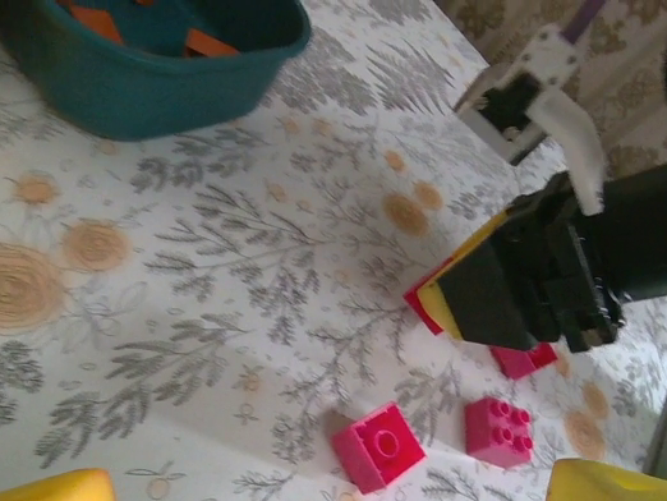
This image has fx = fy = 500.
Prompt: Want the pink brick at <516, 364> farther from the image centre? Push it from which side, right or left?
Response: left

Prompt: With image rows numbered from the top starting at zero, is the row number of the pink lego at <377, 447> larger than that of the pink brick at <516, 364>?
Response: yes

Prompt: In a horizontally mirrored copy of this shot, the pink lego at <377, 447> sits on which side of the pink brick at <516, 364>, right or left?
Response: right

